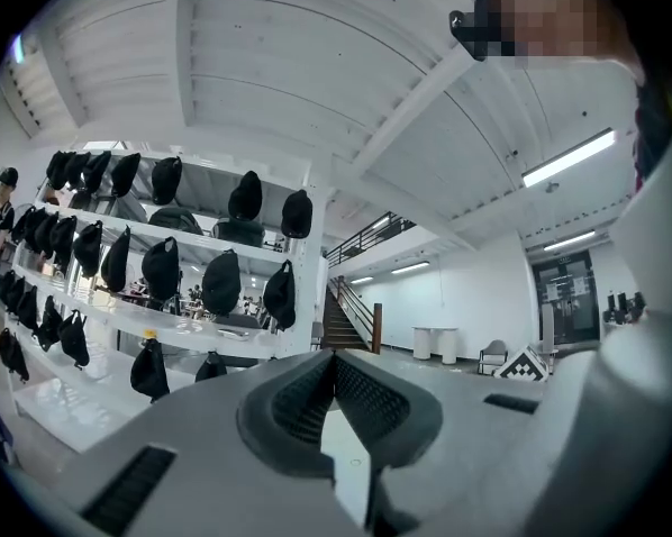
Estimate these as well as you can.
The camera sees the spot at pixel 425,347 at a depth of 3.39 meters.
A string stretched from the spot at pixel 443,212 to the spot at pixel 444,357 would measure 2.91 meters.
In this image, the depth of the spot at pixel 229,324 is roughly 1.03 meters.
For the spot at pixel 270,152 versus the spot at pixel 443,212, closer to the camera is the spot at pixel 270,152.
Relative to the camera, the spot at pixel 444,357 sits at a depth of 3.03 meters.
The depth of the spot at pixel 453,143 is 1.30 meters.
